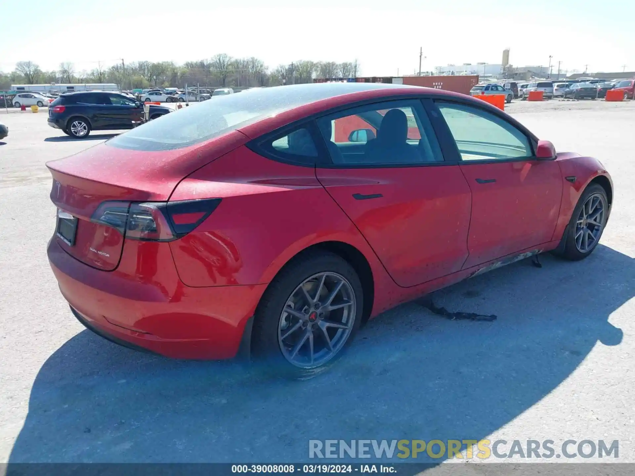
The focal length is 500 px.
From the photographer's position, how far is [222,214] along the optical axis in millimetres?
2428

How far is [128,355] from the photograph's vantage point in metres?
3.25

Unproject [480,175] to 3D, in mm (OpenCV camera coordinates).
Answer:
(1163, -445, 3594)

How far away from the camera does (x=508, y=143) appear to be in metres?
4.01

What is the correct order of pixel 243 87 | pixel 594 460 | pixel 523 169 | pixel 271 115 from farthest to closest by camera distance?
1. pixel 243 87
2. pixel 523 169
3. pixel 271 115
4. pixel 594 460

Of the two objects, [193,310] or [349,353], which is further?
[349,353]

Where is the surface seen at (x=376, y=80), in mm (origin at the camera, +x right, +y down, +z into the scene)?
(4027, -10727, 34344)

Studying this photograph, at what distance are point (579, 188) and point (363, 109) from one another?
2.42 metres

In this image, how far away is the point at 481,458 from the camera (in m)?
2.37

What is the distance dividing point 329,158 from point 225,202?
76 cm

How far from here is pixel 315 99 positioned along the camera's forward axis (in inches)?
122

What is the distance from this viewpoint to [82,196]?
8.60ft

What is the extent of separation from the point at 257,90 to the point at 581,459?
3.03m

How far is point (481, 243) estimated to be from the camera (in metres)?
3.70

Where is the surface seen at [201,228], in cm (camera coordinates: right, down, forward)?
(-55, -4, 239)

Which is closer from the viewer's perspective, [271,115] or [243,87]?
[271,115]

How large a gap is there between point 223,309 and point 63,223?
116 cm

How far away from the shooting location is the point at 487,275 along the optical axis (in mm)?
4586

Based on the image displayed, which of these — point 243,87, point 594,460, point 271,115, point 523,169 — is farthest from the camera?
point 243,87

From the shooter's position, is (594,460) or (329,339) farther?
(329,339)

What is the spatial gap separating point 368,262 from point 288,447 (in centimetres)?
115

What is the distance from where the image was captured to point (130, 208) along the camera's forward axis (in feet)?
7.87

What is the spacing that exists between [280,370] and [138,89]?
77.5m
